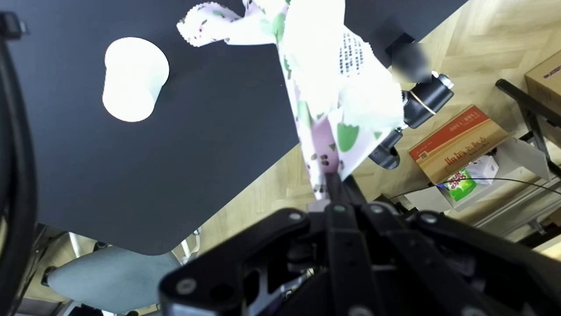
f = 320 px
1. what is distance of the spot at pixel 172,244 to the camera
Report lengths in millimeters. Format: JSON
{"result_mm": 800}
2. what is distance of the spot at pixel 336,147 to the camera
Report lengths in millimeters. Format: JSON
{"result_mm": 160}
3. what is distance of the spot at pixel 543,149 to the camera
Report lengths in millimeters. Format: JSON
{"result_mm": 1743}
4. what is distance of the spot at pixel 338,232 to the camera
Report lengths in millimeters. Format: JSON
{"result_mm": 104}
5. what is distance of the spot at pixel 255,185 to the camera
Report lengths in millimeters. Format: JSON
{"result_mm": 1791}
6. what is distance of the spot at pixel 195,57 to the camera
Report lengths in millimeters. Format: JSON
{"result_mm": 510}
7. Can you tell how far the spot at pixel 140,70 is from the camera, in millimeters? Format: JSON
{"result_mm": 443}
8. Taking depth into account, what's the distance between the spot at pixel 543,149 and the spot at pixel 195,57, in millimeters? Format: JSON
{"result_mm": 1983}
